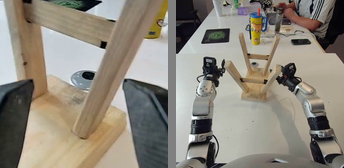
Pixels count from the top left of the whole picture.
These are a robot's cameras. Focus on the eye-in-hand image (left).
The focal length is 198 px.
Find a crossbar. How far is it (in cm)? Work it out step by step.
Pixel: (66, 19)
Endpoints: (60, 33), (69, 7)
Apparent size = √((69 − 60)² + (33 − 7)²) = 28 px
True size ≈ 2.4 cm
Depth = focal length × true size ÷ apparent size = 198 × 2.4 ÷ 28 = 17.0 cm
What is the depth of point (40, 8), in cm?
19.3
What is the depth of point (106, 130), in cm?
21.1
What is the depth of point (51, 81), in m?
0.286
